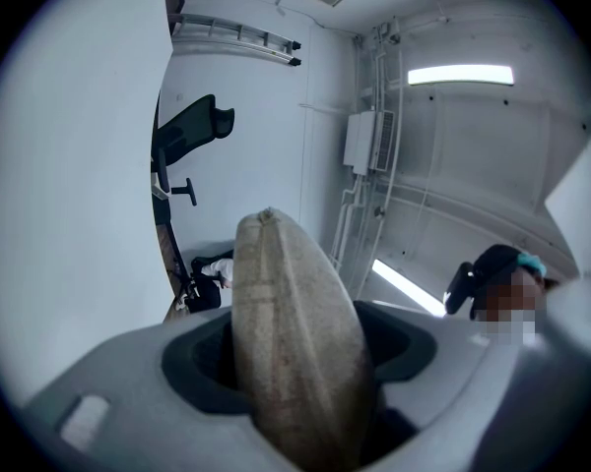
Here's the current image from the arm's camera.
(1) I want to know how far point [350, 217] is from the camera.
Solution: About 2.21 m.
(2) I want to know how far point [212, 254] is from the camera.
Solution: About 2.03 m.
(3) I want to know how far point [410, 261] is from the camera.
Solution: About 2.09 m.
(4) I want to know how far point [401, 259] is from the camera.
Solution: About 2.24 m.
